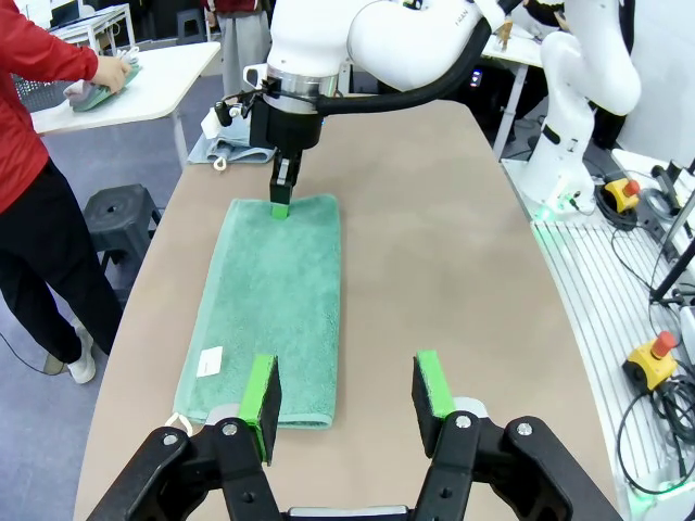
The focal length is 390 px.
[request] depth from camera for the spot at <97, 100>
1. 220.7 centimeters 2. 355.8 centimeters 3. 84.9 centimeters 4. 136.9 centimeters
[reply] 3
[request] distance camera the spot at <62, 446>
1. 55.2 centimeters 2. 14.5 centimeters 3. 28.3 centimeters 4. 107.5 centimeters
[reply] 4
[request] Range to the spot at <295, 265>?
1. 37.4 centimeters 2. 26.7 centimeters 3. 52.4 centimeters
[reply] 3
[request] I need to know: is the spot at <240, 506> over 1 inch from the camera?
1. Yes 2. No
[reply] 1
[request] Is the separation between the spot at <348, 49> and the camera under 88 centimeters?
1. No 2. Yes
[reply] 2
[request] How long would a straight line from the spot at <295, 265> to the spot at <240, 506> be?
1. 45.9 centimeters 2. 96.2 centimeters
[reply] 1
